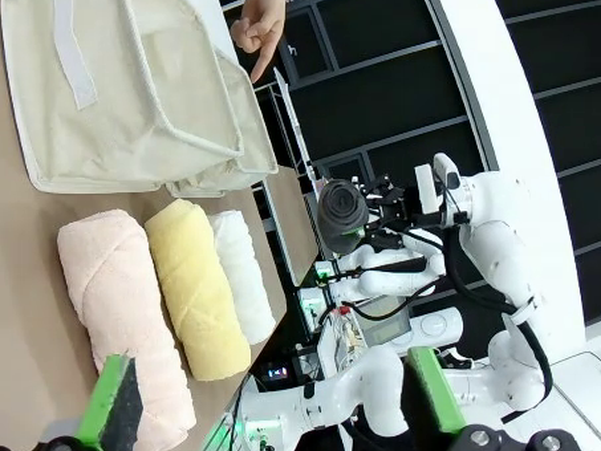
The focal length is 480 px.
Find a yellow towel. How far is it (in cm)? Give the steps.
Position in the image: (193, 280)
Endpoints: (169, 205), (224, 377)
Size in the image = √((224 - 169)² + (377 - 205)²) = 181 px
Actual size ≈ 21.6 cm
Distance from the camera = focal length × actual size / size in the image = 480 × 21.6 / 181 = 57.3 cm
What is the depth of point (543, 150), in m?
3.644
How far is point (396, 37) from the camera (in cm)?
388.2
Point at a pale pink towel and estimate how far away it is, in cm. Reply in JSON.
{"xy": [104, 254], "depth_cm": 37.4}
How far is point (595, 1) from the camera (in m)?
3.283
